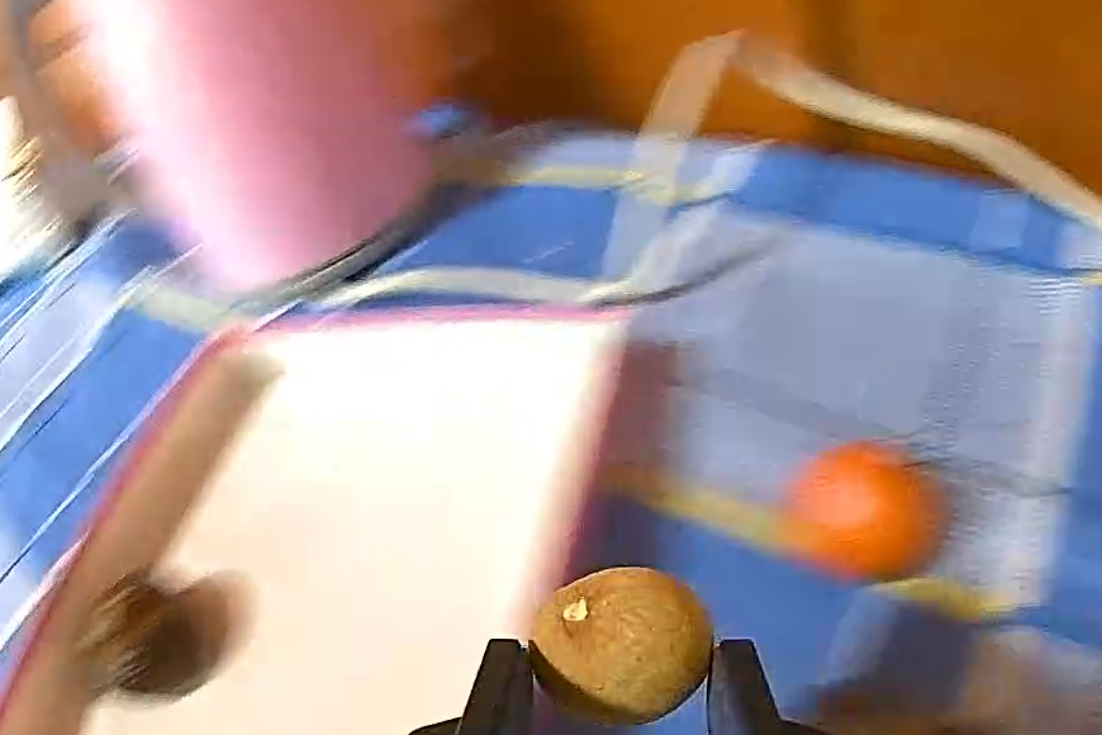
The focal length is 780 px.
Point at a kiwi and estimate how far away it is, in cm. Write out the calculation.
Position in the image: (623, 641)
Opposite edges: (617, 568), (627, 724)
Size in pixels = √((627 - 617)² + (724 - 568)²) = 156 px
Real size ≈ 2.7 cm
Depth = focal length · real size / size in pixels = 780 · 2.7 / 156 = 13.5 cm
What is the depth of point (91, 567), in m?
0.244
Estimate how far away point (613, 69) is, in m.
0.404
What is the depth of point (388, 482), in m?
0.268
